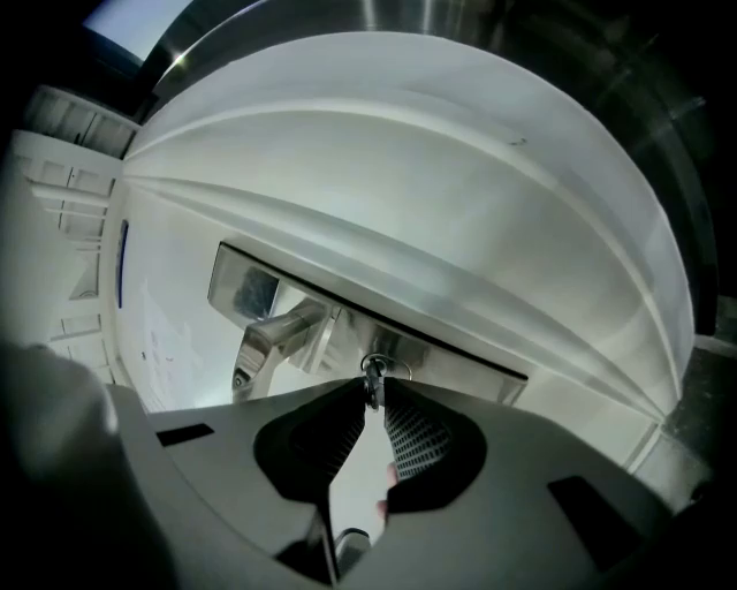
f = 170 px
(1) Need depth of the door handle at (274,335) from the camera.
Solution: 8.9cm.
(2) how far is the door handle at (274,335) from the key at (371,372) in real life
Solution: 7.6cm.
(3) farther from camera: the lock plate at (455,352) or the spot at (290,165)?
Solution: The lock plate at (455,352).
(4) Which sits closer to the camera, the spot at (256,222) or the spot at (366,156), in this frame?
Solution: The spot at (366,156).
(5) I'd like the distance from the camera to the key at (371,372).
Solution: 12.7cm.
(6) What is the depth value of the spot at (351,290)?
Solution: 12.6cm.
